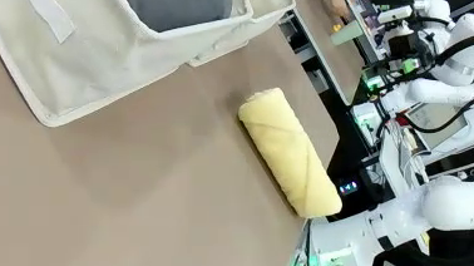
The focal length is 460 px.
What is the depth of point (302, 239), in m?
1.080
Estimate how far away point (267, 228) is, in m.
0.648
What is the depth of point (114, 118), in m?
0.455
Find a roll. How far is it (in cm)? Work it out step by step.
Position in the image: (289, 151)
Opposite edges: (254, 95), (324, 216)
Apparent size = sqrt((324 - 254)^2 + (216 - 95)^2) = 140 px
Physical size: about 22.1 cm
Distance = focal length * physical size / apparent size = 460 * 22.1 / 140 = 72.6 cm
